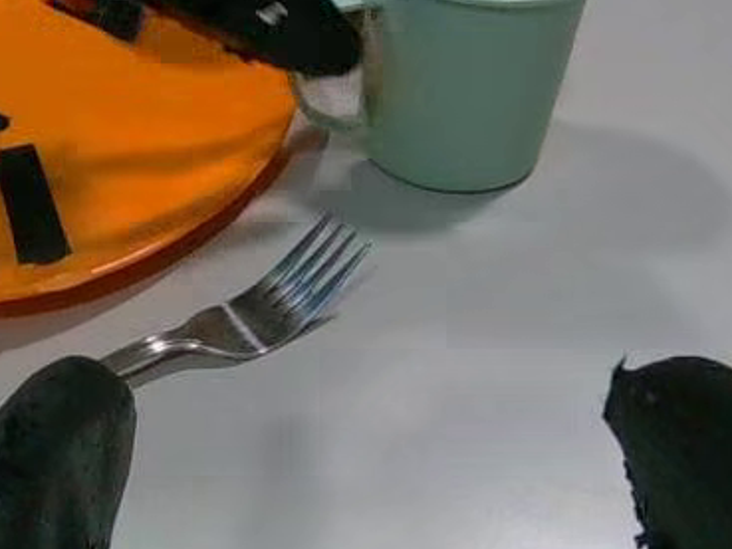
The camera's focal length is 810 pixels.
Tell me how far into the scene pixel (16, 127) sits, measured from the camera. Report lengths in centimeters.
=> It's roughly 32.6 cm from the lens.
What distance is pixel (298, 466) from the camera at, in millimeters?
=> Roughly 223 mm.
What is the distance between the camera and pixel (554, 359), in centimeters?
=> It's roughly 25.9 cm from the lens.
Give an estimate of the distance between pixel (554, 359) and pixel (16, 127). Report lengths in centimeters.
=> I get 23.2 cm.
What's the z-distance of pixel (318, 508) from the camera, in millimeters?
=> About 215 mm.
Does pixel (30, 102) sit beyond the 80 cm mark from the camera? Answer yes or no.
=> No.
